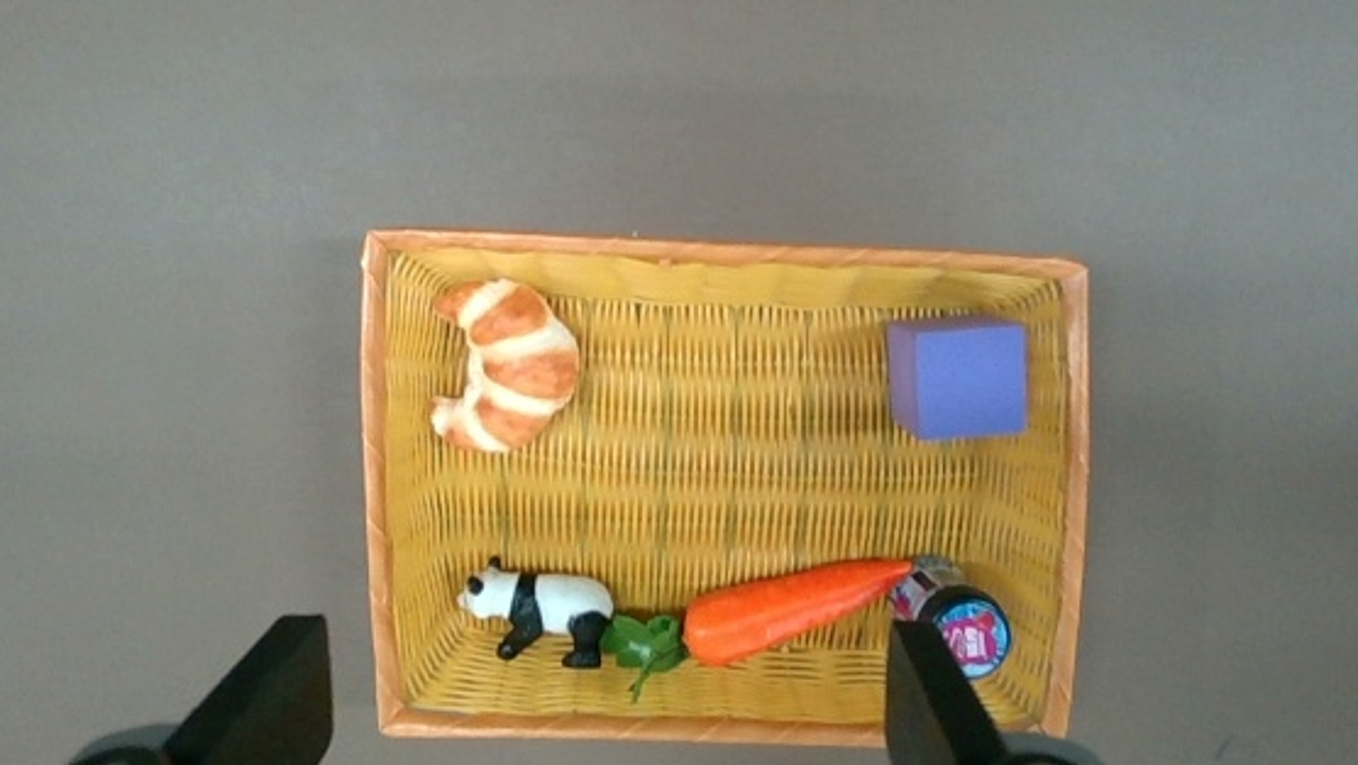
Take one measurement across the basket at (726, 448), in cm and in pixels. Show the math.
Physical size ≈ 39.9 cm
Edge pixels: (366, 481), (1084, 497)
Size in the image = √((1084 - 366)² + (497 - 481)²) = 718 px
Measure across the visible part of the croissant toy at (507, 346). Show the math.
Physical size ≈ 9.5 cm
Edge pixels: (505, 451), (509, 282)
Size in the image = √((509 - 505)² + (451 - 282)²) = 169 px
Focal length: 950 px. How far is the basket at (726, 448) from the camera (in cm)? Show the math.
Distance from the camera = focal length · physical size / size in the image = 950 · 39.9 / 718 = 52.8 cm
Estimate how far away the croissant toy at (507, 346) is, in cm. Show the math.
Distance from the camera = focal length · physical size / size in the image = 950 · 9.5 / 169 = 53.4 cm
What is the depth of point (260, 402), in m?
0.58
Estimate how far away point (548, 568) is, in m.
0.59
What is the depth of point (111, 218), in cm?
56.6
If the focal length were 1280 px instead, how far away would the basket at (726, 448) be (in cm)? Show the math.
Distance from the camera = focal length · physical size / size in the image = 1280 · 39.9 / 718 = 71.1 cm
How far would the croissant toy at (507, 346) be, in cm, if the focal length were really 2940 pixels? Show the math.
Distance from the camera = focal length · physical size / size in the image = 2940 · 9.5 / 169 = 165.3 cm
